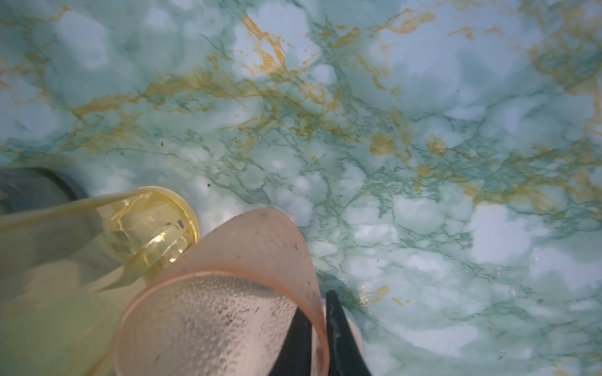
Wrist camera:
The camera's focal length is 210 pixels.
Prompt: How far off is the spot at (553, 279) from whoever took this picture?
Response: 15.3 cm.

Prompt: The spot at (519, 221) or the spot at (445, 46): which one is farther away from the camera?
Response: The spot at (519, 221).

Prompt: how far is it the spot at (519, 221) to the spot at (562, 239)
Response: 3.5 cm.

